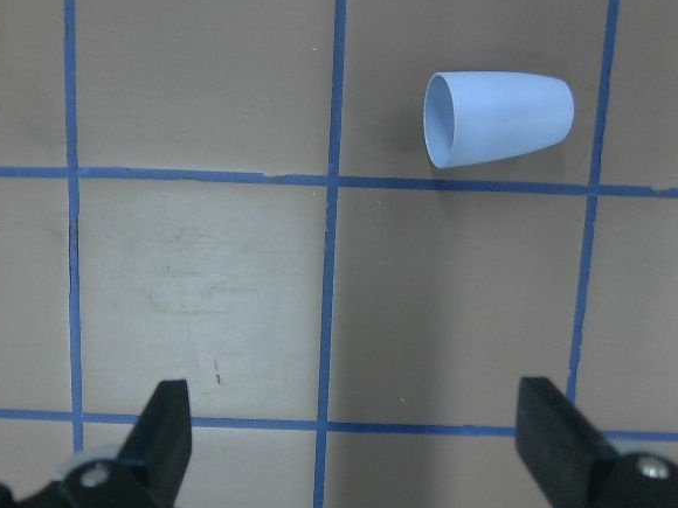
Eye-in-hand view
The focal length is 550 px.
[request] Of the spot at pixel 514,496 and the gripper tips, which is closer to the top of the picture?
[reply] the gripper tips
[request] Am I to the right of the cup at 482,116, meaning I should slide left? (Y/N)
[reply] N
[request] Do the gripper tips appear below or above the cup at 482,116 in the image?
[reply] below
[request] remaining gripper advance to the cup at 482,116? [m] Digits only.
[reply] 0.285
